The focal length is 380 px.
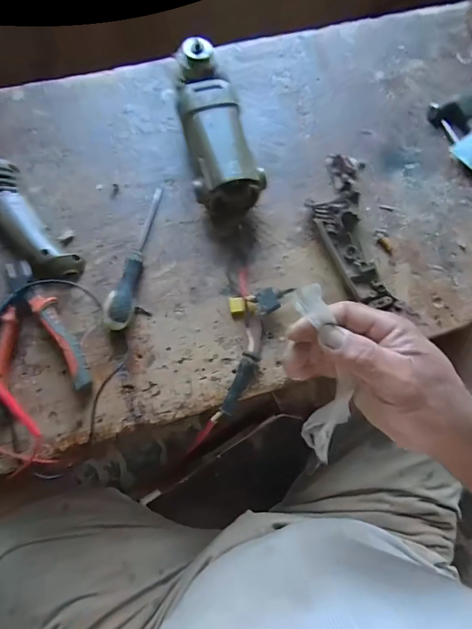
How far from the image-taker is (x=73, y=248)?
43.7 cm

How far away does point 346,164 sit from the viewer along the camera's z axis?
0.464m

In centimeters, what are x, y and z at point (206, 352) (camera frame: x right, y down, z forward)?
(-3.1, 4.1, 40.8)

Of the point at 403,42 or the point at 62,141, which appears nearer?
the point at 62,141

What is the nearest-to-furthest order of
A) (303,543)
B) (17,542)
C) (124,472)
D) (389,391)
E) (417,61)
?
(389,391), (303,543), (17,542), (417,61), (124,472)

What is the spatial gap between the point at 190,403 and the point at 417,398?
0.725ft

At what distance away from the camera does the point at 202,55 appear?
430mm

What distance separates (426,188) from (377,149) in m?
0.080

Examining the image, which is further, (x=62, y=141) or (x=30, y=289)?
(x=62, y=141)

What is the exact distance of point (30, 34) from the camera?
1114 millimetres

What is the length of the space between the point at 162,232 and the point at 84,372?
18.1cm

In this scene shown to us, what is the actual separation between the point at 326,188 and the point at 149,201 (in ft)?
0.718

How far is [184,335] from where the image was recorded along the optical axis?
16.20 inches

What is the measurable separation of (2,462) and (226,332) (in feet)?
0.824

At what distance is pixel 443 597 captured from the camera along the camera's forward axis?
0.262m

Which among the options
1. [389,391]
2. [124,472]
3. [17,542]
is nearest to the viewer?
[389,391]

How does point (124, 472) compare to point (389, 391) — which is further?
point (124, 472)

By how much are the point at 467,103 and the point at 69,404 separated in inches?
24.15

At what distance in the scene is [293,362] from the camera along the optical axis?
28.6 centimetres

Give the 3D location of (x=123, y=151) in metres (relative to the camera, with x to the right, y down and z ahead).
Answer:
(-0.142, -0.207, 0.485)

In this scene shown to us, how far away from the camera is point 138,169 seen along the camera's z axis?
47.6 centimetres

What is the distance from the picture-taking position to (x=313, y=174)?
1.588 feet

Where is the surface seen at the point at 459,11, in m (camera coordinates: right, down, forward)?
(0.337, -0.456, 0.574)
